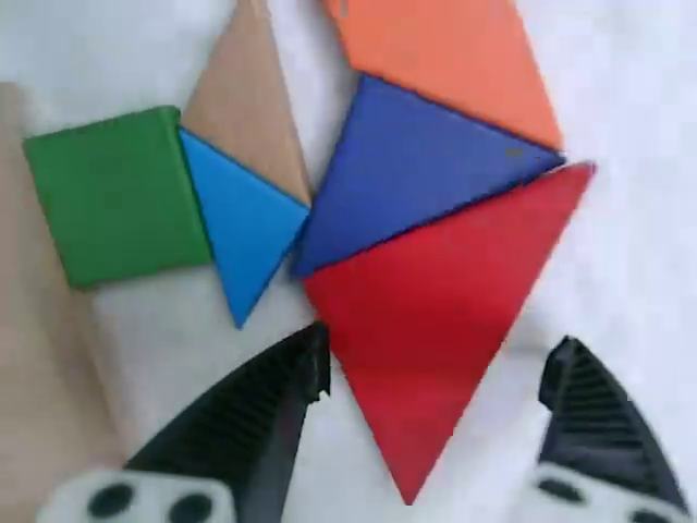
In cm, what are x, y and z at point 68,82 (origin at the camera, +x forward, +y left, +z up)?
(12.2, 6.7, 4.2)

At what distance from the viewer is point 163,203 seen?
122 millimetres

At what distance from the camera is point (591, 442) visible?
8.5cm

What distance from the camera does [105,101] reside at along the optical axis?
12.3 centimetres

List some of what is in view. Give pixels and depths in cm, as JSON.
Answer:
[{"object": "red triangle", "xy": [435, 327], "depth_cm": 12.3}, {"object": "light blue triangle", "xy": [245, 224], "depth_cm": 12.1}, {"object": "tan triangle", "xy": [249, 108], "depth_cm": 11.3}, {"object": "green square", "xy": [114, 197], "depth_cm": 12.2}]

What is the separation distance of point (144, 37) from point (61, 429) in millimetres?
111

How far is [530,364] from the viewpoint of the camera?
132mm

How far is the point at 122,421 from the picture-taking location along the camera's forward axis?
0.145m

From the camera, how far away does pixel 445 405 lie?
13.0cm

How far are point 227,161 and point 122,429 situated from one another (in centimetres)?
8.7

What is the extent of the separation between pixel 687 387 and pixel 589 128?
2.89 inches

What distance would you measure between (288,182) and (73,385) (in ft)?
0.282

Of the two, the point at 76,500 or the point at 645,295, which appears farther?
the point at 645,295

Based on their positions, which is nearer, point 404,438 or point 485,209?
point 485,209

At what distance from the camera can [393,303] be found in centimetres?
12.2

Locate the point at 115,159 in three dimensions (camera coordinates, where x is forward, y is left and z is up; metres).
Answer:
(0.119, 0.054, 0.023)

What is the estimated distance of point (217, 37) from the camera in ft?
0.389
